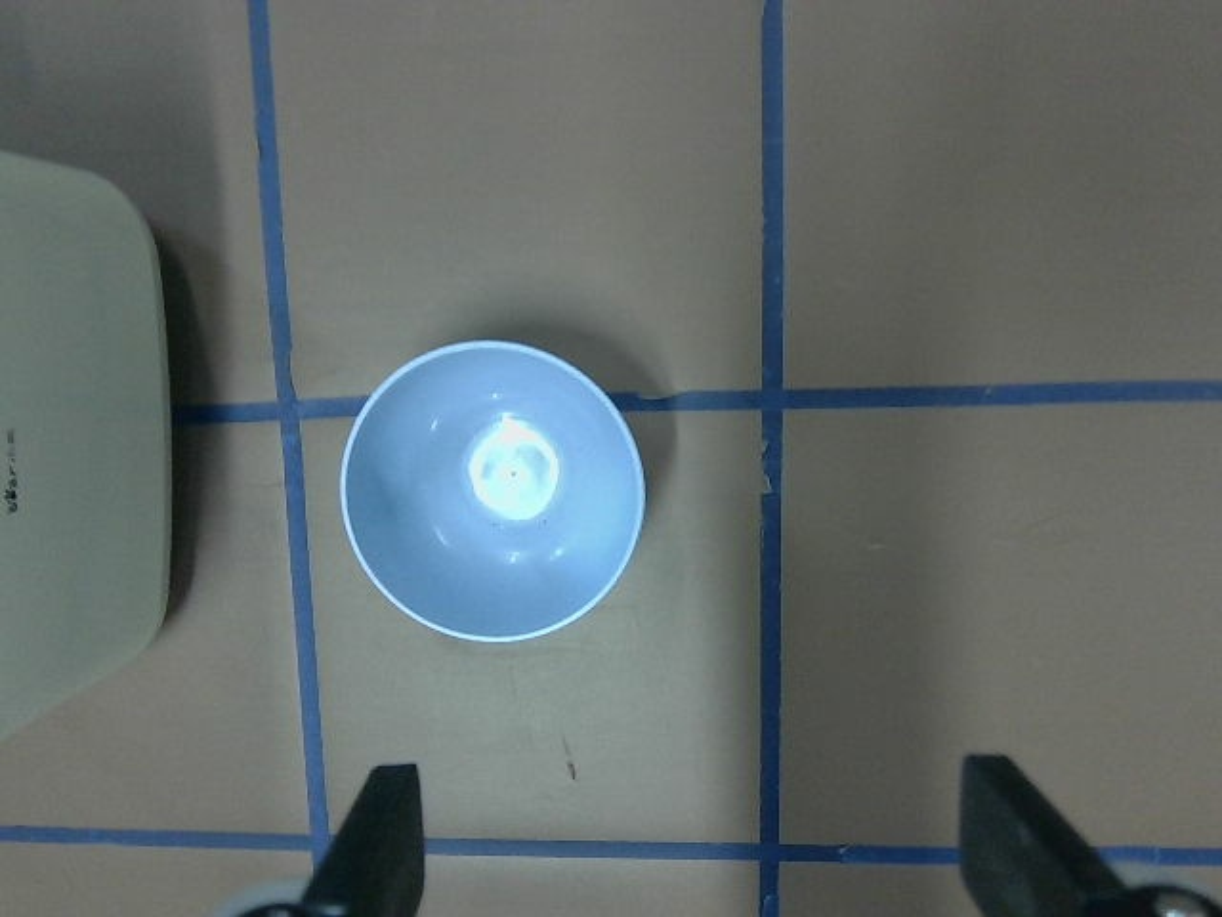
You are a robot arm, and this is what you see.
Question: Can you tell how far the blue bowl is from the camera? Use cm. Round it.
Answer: 44 cm

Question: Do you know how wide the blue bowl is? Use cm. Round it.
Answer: 13 cm

